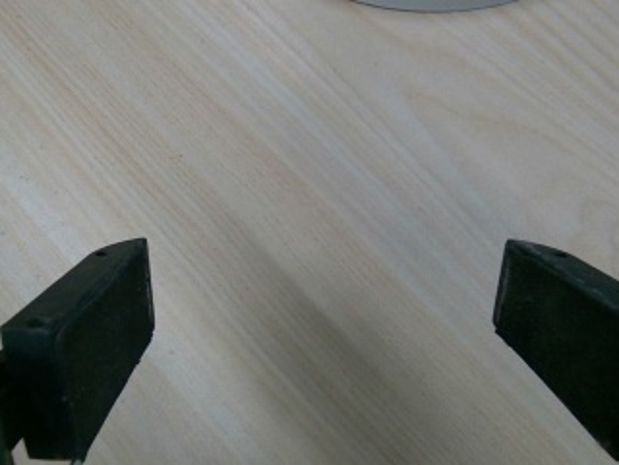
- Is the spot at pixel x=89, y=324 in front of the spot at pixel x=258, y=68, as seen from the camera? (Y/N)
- Y
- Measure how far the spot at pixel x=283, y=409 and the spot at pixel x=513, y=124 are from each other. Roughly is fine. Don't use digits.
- one hundred thirty millimetres
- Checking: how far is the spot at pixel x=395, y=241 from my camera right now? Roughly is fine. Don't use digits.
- one hundred forty-nine millimetres
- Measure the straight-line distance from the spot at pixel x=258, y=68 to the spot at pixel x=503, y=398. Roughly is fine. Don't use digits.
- one hundred forty-five millimetres
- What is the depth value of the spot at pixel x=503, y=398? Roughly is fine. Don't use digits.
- one hundred forty-one millimetres
